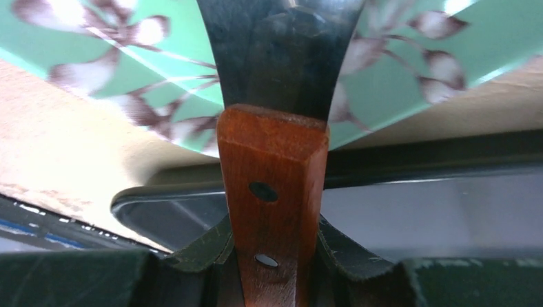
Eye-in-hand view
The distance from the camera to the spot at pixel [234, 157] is 7.2 cm.
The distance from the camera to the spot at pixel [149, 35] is 9.5 cm.
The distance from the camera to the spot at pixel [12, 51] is 8.9 cm.
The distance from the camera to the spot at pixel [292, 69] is 6.6 cm.
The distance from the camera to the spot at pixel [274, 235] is 8.5 cm.
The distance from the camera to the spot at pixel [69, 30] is 9.3 cm.
